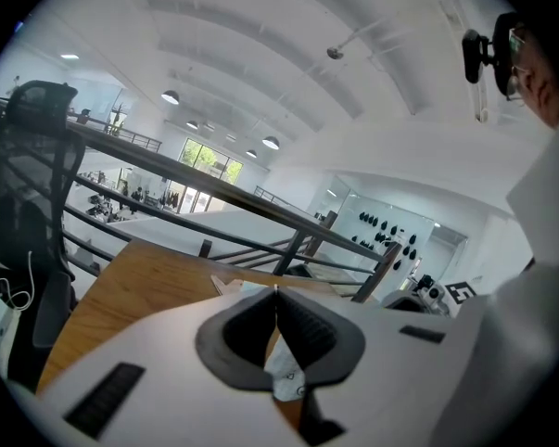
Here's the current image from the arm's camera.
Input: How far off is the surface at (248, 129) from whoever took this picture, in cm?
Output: 537.6 centimeters
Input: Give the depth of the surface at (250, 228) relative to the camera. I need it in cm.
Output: 228.9 centimeters
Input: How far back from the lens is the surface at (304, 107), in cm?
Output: 333.3 centimeters
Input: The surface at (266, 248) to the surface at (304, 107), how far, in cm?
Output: 443.7 centimeters
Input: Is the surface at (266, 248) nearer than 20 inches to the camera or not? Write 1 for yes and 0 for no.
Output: 0
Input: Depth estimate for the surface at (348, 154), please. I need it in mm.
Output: 2830 millimeters
